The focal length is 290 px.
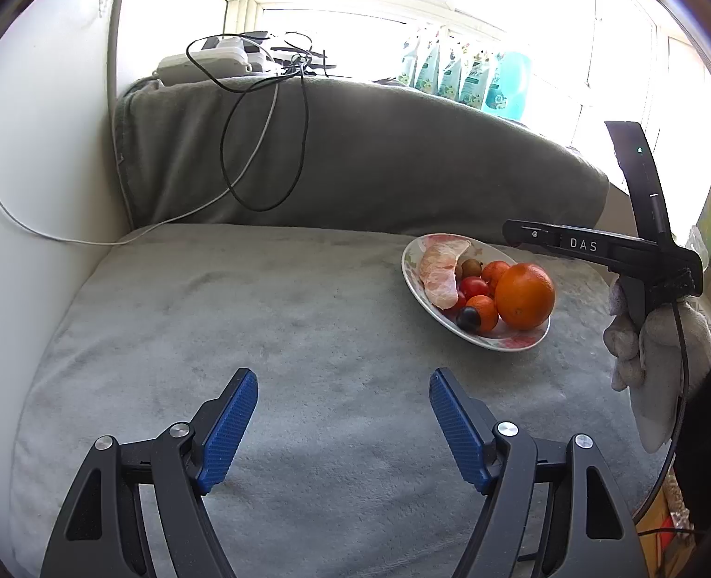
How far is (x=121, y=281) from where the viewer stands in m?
0.240

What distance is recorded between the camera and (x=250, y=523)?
117mm

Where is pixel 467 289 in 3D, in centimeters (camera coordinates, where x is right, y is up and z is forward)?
(11.6, 0.0, 28.1)

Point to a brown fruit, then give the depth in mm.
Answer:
(471, 267), 308 mm

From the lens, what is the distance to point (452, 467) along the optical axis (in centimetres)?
16.1

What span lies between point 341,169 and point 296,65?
1.055 ft

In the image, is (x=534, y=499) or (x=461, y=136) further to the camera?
(x=461, y=136)

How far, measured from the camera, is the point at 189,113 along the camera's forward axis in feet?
0.834

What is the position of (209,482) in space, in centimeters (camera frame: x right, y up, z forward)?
(-3.9, -5.2, 5.7)

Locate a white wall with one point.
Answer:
(32,196)

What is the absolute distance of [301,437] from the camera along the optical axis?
168mm

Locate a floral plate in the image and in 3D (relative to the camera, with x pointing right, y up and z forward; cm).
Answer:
(526, 343), at (16.0, -4.9, 22.9)

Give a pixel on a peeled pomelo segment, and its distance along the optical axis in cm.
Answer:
(439,274), 27.2 cm

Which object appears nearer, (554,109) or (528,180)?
(528,180)

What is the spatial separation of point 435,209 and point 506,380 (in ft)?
0.849

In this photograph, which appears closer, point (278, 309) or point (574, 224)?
point (278, 309)

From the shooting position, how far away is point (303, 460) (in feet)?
0.507

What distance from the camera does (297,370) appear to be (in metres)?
0.210

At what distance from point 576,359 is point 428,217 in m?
0.280

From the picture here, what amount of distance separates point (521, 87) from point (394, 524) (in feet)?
2.763

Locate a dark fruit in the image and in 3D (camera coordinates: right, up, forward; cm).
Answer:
(467, 319), at (9.7, -2.6, 23.3)

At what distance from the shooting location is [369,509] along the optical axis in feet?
0.444
